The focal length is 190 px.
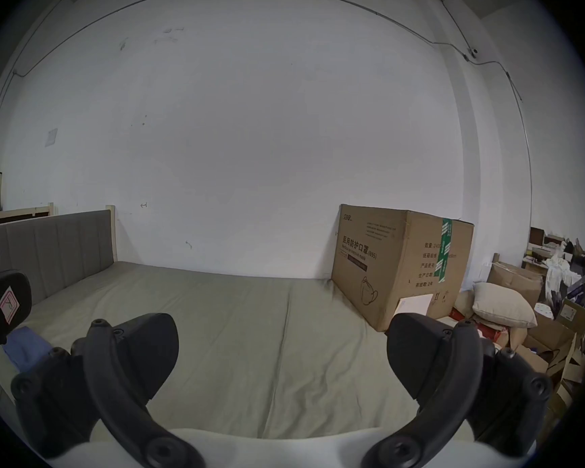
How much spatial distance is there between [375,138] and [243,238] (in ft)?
3.593

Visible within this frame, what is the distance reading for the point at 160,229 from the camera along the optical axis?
101.3cm

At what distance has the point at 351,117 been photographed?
1.078m

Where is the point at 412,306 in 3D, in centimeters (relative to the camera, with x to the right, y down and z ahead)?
(51.4, 31.1, 68.3)

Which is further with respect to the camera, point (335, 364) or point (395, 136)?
point (395, 136)

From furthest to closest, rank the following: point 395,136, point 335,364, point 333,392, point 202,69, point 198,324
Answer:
point 395,136
point 202,69
point 198,324
point 335,364
point 333,392

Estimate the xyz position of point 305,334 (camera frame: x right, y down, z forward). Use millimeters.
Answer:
(51, 368, 647)

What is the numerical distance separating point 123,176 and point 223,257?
889mm

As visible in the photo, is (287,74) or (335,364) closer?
(335,364)

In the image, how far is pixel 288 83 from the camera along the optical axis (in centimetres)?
97.4

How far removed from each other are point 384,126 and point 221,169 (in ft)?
3.739

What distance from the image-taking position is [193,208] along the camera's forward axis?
103.1cm

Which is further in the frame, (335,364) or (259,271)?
(259,271)

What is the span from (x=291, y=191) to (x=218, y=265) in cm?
63.5

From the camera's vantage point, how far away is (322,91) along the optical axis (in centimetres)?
101.5

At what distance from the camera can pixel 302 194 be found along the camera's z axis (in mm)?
1129

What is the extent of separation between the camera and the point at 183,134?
934mm

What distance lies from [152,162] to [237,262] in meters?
0.840

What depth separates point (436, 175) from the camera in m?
1.272

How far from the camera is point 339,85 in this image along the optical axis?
101.9cm

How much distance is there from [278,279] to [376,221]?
659 millimetres

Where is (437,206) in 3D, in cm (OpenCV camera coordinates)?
(124.0, -21.7, 133.0)

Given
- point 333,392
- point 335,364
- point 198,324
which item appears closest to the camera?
point 333,392
